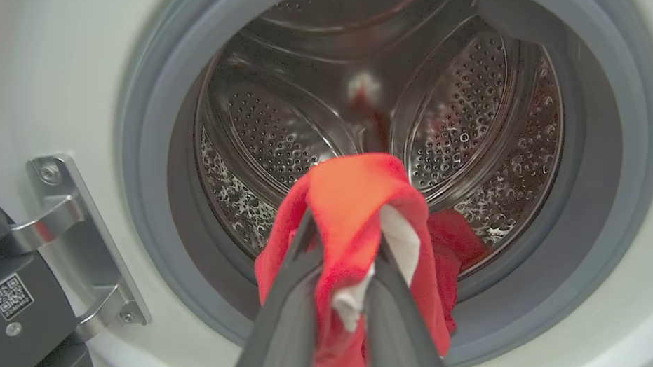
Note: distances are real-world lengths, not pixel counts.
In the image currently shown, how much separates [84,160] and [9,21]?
6.7 centimetres

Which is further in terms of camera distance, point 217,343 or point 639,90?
point 217,343

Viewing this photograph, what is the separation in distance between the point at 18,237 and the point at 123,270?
2.11 inches

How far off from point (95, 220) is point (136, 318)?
0.075m

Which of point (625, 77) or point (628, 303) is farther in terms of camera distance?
point (628, 303)

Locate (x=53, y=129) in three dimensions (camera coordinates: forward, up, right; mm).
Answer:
(167, 26, -131)

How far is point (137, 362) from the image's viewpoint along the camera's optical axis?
242 mm

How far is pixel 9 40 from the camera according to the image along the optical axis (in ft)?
0.466

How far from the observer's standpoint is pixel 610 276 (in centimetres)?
19.0

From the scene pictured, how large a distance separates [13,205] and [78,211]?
0.104 feet

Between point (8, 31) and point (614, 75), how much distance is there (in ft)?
0.841

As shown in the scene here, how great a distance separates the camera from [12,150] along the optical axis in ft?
0.547

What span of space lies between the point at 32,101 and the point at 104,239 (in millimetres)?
78

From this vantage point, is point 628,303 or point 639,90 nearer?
point 639,90

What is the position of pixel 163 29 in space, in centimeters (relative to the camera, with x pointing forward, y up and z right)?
(14.8, 6.6, -7.0)

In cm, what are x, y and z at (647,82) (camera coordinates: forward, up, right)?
(13.4, 4.3, 13.8)

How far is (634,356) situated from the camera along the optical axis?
0.676 ft

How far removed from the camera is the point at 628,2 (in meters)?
0.125

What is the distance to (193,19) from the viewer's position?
0.485ft

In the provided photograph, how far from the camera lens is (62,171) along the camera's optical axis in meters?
0.172

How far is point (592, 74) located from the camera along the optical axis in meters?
0.148
